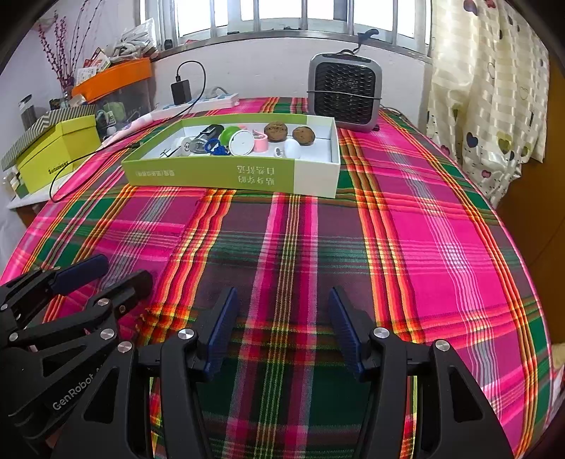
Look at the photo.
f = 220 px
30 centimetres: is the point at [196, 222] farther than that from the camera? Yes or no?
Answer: No.
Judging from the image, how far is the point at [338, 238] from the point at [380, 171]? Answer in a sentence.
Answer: A string stretched from the point at [338, 238] to the point at [380, 171] would measure 12.7 centimetres.
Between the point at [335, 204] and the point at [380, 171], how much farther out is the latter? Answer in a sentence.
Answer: The distance from the camera to the point at [380, 171] exceeds that to the point at [335, 204] by 4.3 centimetres.
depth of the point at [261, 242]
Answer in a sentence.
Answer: Looking through the camera, the point at [261, 242] is about 15.5 centimetres away.
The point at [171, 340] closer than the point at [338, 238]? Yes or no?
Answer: Yes.
